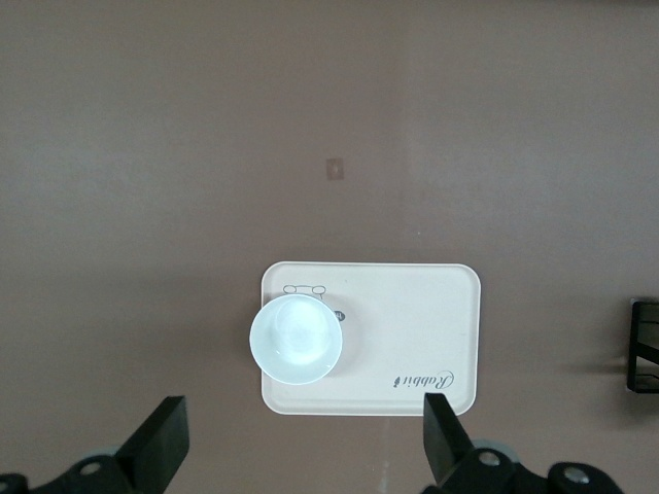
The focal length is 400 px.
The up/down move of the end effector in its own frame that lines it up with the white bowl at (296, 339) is 4 inches down.
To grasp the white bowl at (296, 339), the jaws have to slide left.
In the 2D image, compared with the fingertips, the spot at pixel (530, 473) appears lower.
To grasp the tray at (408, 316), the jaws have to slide right.
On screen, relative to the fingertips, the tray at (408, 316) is higher.
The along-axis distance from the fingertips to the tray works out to 16 inches.
